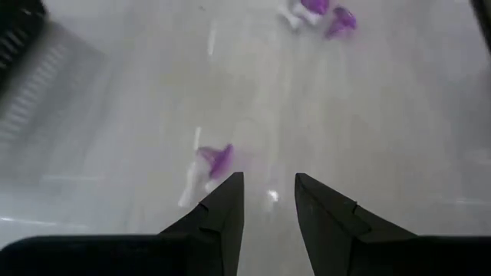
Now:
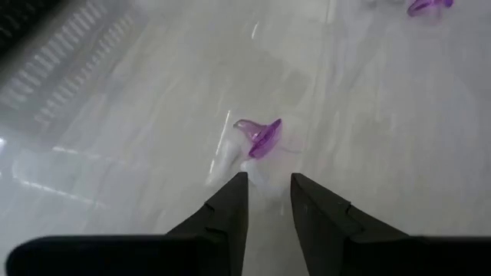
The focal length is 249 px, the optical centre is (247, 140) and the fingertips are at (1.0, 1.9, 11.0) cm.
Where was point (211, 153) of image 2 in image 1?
[181, 176]
